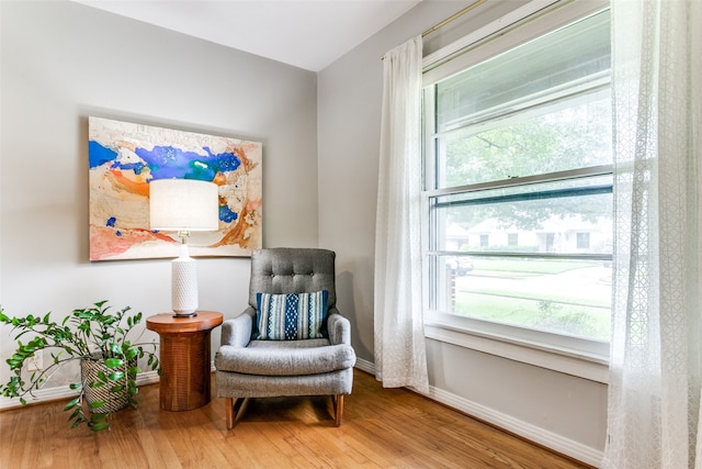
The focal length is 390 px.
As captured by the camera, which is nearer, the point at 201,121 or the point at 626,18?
the point at 626,18

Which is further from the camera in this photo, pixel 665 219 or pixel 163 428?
pixel 163 428

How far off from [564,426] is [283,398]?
5.30 feet

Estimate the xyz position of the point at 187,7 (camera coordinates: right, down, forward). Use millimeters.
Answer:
(-1129, -1563, 2674)

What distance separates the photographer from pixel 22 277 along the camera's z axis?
2.43m

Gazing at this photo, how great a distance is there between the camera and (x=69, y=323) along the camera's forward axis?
102 inches

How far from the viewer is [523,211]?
2133 millimetres

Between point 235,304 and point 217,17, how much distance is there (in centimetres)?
220

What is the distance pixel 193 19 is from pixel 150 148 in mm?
993

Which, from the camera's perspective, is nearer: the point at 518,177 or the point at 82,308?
the point at 518,177

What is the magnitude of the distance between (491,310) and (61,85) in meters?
3.10

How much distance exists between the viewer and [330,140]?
3553mm

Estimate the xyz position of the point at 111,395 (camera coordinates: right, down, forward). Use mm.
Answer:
(-1432, 963, 2320)

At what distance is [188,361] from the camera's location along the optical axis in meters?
2.40

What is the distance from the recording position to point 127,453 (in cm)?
188

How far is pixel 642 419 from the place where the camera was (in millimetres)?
1468

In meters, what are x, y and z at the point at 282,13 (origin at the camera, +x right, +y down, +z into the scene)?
(-0.49, -1.57, 2.76)

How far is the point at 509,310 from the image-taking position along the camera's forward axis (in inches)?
86.9

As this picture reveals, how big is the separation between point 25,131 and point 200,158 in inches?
41.5

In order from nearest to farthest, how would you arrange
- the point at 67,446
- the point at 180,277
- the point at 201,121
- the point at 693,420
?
the point at 693,420 < the point at 67,446 < the point at 180,277 < the point at 201,121

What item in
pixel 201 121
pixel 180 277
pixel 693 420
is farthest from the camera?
pixel 201 121

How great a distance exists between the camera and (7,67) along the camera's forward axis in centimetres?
240

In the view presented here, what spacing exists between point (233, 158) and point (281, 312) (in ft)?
4.56
